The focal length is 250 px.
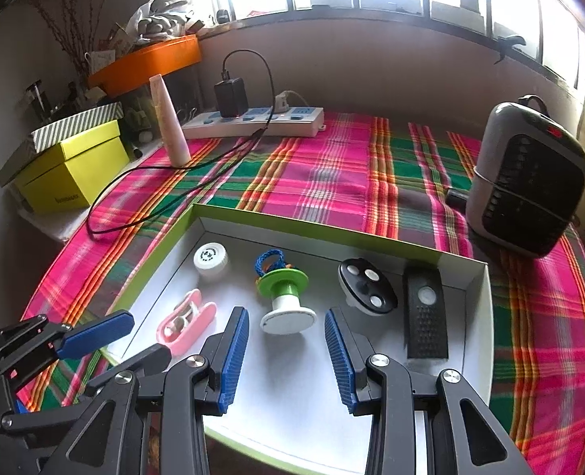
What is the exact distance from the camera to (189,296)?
15.9 cm

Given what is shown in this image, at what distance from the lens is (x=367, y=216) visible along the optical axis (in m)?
0.22

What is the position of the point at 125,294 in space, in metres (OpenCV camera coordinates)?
(-0.119, 0.039, 0.143)

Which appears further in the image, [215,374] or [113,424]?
[215,374]

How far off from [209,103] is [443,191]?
562 millimetres

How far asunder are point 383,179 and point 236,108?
0.894 feet

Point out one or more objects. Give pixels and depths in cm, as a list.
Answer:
- pink clip (186, 324): 14.7 cm
- white round jar (211, 257): 17.8 cm
- power strip (254, 121): 35.5 cm
- black remote (425, 312): 12.9 cm

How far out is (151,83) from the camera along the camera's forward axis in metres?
0.25

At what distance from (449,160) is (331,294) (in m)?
0.27

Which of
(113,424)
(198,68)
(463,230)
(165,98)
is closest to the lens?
(113,424)

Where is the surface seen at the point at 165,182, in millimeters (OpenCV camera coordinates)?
(-175, -79, 305)

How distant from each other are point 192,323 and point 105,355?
6.6 cm

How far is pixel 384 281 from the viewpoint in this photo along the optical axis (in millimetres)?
154

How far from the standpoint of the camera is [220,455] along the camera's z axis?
0.10 m

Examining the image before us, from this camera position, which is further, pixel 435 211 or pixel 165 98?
pixel 165 98

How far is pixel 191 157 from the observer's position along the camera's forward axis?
13.78 inches

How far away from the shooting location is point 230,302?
171 mm

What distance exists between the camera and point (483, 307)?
0.388ft
